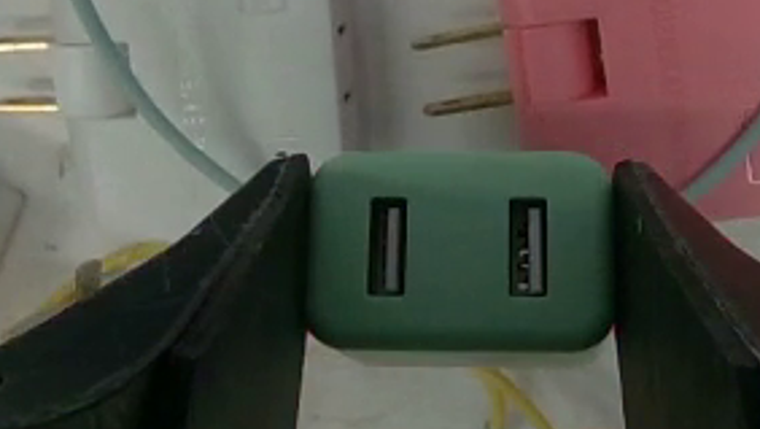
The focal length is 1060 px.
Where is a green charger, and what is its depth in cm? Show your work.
Location: (446, 252)
Endpoints: (311, 253), (610, 253)
Span in pixels = 610 - 311 = 299 px
True span ≈ 3.8 cm
Depth = focal length · true span / span in pixels = 1060 · 3.8 / 299 = 13.5 cm
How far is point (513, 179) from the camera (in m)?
0.136
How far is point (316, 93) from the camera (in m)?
0.194
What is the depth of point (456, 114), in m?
0.208
